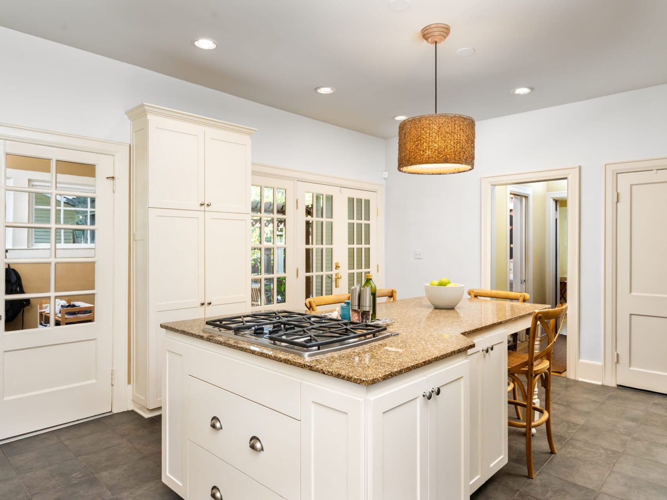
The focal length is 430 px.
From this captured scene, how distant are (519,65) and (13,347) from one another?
413 cm

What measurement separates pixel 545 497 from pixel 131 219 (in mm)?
3223

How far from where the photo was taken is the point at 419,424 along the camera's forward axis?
1.46 metres

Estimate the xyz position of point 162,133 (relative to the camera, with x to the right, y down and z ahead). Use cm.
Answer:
(-125, -85, 312)

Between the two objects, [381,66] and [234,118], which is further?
[234,118]

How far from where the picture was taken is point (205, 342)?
1.87 m

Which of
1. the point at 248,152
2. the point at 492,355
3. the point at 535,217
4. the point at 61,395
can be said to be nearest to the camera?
the point at 492,355

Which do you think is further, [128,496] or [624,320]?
[624,320]

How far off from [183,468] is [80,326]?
5.43ft

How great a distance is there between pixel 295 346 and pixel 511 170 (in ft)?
12.7

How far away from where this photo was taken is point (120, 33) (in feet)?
9.23

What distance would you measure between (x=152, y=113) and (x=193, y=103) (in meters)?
0.73

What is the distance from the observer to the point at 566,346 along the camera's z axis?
4.96 m

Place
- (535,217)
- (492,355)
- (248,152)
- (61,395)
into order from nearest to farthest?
(492,355) → (61,395) → (248,152) → (535,217)

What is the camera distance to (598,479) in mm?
2312

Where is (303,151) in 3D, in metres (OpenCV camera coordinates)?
(-0.33, -1.08, 4.67)

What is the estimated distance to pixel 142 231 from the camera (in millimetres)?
3135

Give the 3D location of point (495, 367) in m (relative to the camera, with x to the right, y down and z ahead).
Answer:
(0.82, 0.59, 2.15)

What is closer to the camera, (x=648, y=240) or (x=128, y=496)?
(x=128, y=496)

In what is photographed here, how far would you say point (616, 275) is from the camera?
12.9 ft

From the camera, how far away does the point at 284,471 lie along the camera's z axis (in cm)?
150

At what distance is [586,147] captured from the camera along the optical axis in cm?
408

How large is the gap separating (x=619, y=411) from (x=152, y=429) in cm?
347
